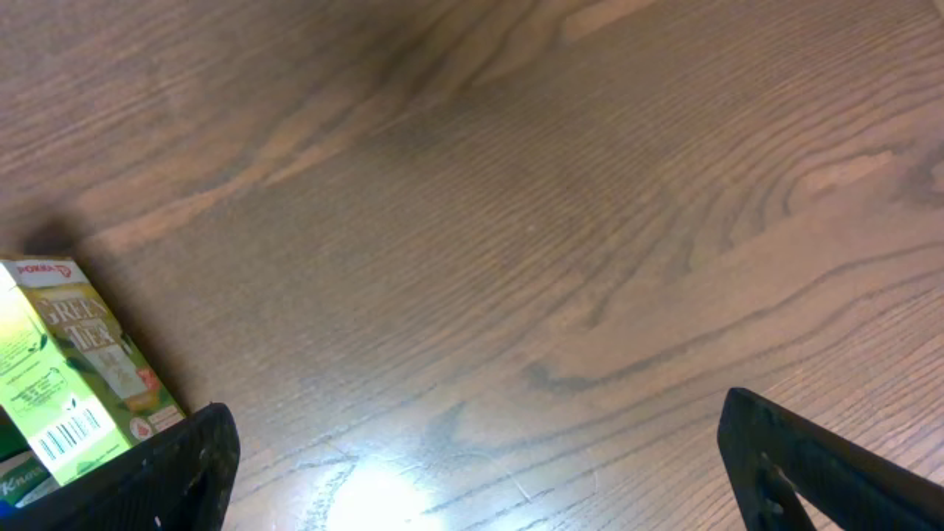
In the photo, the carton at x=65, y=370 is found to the left of the gripper.
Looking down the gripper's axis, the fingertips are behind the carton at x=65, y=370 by 12 cm.
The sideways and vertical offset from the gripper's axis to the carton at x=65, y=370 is 20 cm left and 8 cm down.
